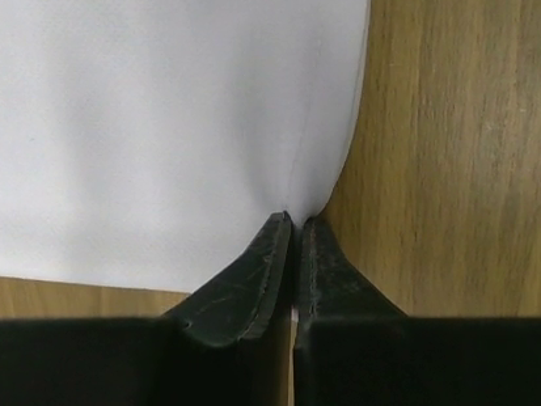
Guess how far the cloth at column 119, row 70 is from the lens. 145 millimetres
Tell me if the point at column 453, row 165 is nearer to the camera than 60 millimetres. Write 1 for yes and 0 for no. 0
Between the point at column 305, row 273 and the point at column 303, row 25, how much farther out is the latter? 31 millimetres
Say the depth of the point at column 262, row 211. 153 millimetres
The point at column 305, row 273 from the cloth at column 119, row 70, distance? 83 millimetres
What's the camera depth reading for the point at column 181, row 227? 159 millimetres
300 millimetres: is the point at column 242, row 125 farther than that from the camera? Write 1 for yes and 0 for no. 0
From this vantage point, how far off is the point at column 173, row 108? 147 millimetres
